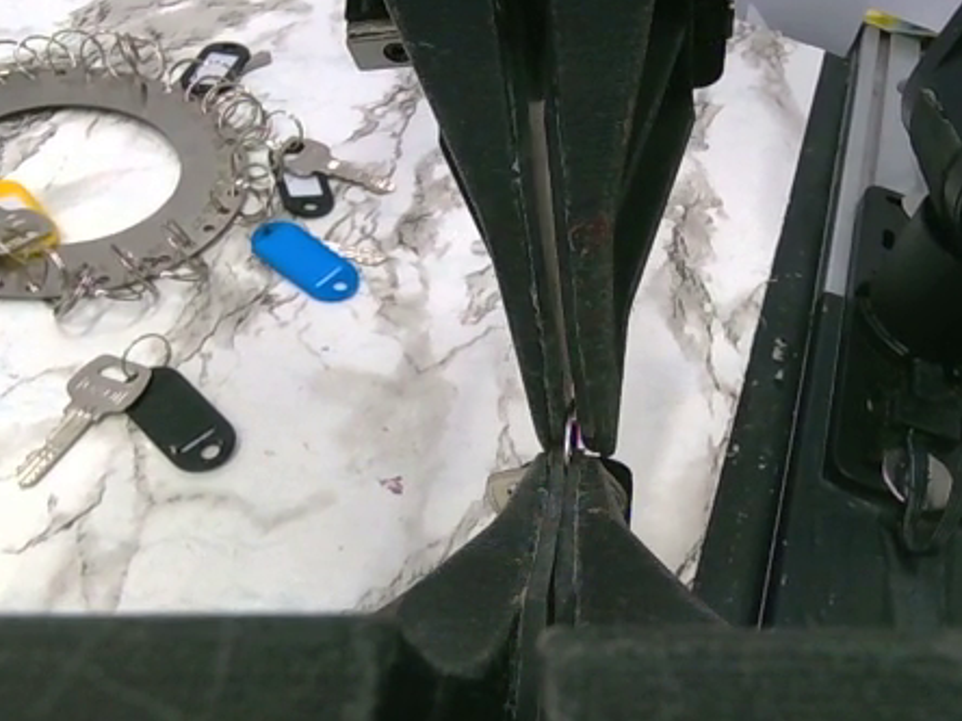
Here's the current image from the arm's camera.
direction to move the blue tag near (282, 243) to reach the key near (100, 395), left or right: left
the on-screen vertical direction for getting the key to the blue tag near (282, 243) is up
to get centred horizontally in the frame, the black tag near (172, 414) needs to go right.
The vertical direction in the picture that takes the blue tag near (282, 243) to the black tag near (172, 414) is down.
